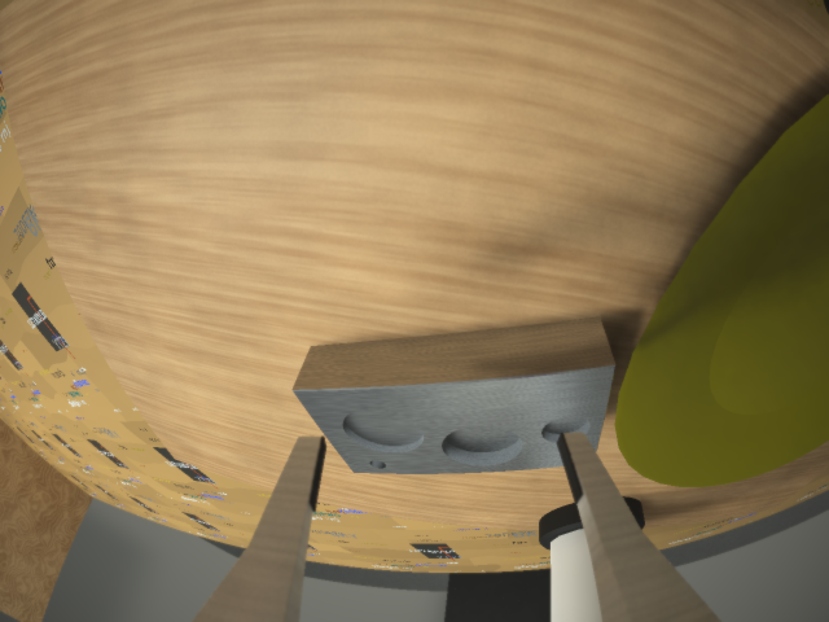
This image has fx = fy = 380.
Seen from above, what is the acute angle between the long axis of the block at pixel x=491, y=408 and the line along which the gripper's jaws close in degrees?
15

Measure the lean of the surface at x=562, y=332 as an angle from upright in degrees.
0

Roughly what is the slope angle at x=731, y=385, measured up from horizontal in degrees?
0

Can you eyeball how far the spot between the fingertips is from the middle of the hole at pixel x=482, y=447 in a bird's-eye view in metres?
0.058

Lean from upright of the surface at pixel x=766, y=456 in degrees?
67

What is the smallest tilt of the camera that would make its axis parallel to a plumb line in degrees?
40

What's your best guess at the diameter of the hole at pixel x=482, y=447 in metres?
0.035

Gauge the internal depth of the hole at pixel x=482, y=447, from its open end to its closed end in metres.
0.007

